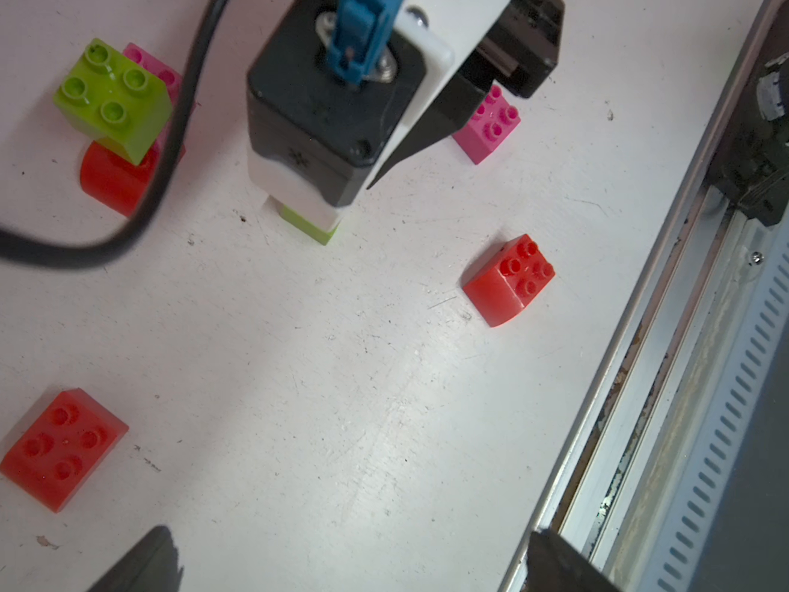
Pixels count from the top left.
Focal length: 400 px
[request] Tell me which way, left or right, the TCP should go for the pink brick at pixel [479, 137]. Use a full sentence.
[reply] To grasp the pink brick at pixel [479, 137], the jaws have to slide right.
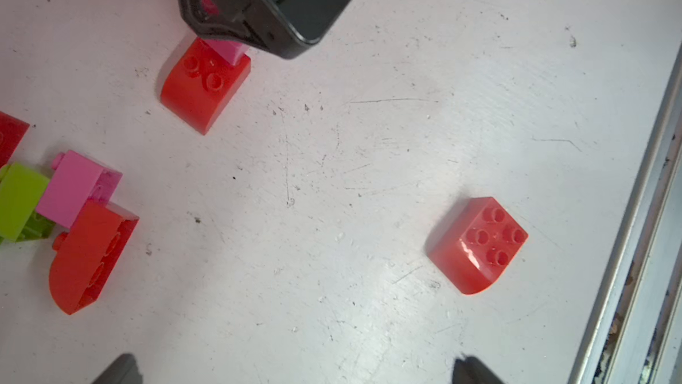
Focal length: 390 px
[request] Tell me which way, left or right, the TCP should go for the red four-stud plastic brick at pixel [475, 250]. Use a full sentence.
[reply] To grasp the red four-stud plastic brick at pixel [475, 250], the jaws have to slide right.
